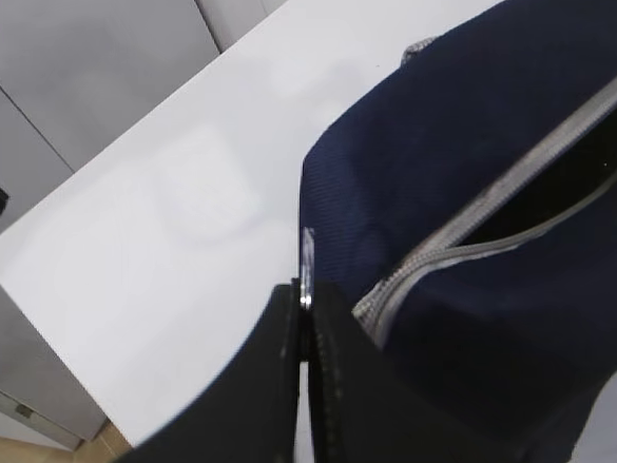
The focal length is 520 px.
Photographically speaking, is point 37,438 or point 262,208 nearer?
point 262,208

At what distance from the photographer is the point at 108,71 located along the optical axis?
3.480 feet

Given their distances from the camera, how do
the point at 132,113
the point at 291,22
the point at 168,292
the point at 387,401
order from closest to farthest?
the point at 387,401, the point at 168,292, the point at 291,22, the point at 132,113

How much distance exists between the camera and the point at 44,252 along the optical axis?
0.55 meters

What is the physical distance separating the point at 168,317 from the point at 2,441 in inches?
46.61

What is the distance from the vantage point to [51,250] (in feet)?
1.81

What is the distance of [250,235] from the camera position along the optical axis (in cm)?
47.9

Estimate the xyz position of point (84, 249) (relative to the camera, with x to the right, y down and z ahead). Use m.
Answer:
(-0.230, 0.018, 0.536)

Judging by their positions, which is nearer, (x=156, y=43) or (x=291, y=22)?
(x=291, y=22)

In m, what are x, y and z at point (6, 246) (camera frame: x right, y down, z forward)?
(-0.334, 0.016, 0.580)

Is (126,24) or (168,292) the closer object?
(168,292)

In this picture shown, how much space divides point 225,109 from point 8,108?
58.8 centimetres

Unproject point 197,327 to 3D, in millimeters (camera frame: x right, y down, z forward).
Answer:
(-92, 79, 433)

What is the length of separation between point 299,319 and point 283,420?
1.25 inches

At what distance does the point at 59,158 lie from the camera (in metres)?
1.07

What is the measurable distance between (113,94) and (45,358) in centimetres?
56.9

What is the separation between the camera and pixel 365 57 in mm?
606

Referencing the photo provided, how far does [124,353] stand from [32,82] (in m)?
0.76

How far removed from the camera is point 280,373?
81 mm

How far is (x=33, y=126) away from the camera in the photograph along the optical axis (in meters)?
1.01

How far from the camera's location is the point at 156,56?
1.12 m

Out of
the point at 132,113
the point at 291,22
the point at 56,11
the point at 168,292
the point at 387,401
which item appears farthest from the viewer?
the point at 132,113

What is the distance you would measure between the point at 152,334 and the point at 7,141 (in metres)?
0.76
